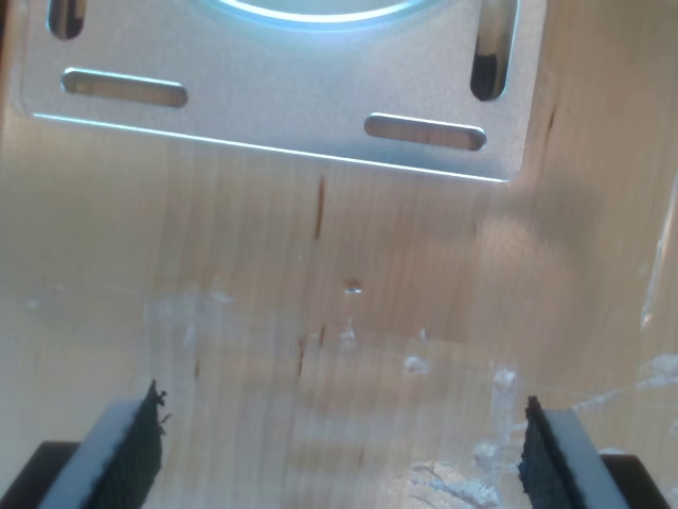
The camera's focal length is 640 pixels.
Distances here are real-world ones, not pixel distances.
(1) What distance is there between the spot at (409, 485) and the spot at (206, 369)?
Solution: approximately 2.5 in
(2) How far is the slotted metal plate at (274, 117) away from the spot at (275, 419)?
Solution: approximately 3.2 in
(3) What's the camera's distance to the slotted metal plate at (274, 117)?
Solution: approximately 6.5 in
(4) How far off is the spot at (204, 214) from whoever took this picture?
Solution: approximately 6.8 in
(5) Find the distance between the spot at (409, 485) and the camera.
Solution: approximately 7.1 in
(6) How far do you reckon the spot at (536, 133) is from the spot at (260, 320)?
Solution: approximately 3.5 in
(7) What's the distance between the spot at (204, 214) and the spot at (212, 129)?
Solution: approximately 0.9 in
